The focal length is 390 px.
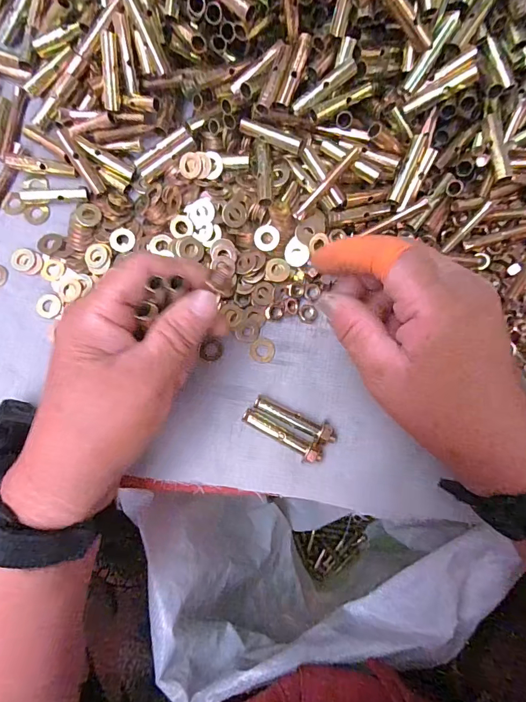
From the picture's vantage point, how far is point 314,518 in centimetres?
55.8

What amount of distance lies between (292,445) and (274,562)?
0.341m

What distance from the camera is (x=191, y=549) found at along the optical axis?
0.335 m

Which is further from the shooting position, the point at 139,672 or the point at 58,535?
the point at 139,672

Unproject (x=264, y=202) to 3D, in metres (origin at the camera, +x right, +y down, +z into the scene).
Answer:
(0.001, -0.096, 0.253)

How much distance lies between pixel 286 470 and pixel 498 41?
0.983 feet

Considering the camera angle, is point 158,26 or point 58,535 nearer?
point 58,535

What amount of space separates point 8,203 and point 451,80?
30.1 centimetres

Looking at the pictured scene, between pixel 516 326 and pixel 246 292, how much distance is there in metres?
0.184

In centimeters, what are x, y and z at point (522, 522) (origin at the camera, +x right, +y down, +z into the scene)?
(12.3, 8.1, 18.6)

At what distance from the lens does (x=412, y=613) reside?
0.301m

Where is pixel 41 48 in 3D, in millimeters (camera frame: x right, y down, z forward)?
(-152, -208, 271)

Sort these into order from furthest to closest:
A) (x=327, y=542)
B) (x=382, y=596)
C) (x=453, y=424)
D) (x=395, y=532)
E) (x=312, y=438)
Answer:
(x=327, y=542) → (x=395, y=532) → (x=382, y=596) → (x=312, y=438) → (x=453, y=424)

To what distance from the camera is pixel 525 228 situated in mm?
266

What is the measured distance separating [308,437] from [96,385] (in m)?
0.135

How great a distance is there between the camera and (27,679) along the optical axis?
195 mm

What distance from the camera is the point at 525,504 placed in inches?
7.29

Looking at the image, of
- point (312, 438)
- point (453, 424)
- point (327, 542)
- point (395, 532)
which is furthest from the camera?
point (327, 542)

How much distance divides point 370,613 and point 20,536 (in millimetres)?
268

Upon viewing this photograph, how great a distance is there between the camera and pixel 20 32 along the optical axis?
28.9 cm

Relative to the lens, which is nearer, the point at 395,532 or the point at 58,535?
the point at 58,535

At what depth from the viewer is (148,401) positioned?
18.1 centimetres

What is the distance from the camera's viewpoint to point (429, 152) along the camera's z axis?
256 mm
